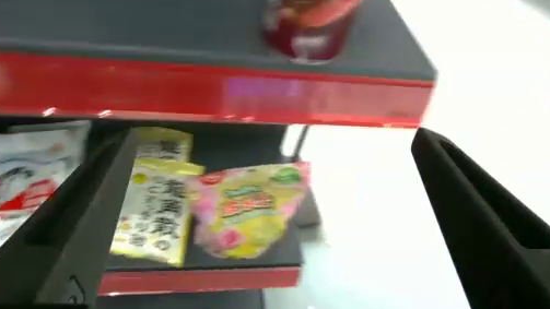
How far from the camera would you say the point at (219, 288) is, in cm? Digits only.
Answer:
60.7
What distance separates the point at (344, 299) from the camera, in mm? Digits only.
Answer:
1191
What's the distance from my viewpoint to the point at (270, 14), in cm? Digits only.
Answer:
25.3
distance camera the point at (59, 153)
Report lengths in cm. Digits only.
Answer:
59.2
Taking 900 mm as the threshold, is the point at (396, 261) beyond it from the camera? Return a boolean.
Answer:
True
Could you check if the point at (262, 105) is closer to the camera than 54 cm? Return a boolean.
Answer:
True
